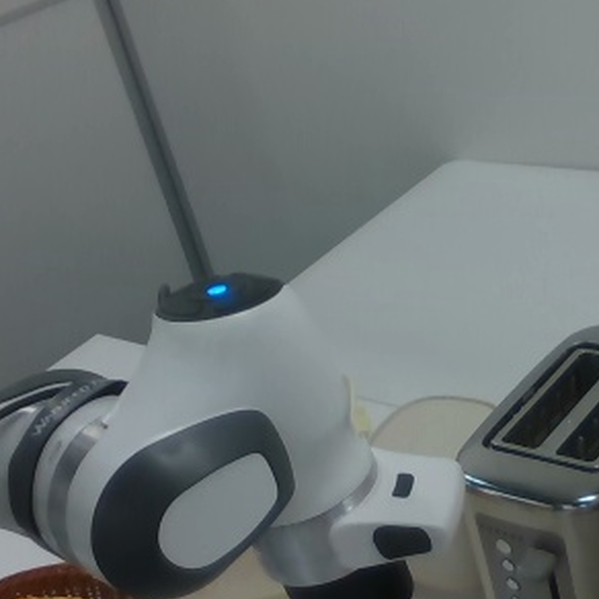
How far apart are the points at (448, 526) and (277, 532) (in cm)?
9.5
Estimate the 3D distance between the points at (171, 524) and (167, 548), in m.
0.013
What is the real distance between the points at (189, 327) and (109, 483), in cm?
8.8
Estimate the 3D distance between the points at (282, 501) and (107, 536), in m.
0.096
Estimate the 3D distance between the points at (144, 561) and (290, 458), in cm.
9.8
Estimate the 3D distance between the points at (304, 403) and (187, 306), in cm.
7.9
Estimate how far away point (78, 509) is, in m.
0.613
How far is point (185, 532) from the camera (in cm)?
61.5
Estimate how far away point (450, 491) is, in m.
0.712
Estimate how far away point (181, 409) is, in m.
0.624
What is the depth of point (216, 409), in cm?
63.2
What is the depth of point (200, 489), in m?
0.613
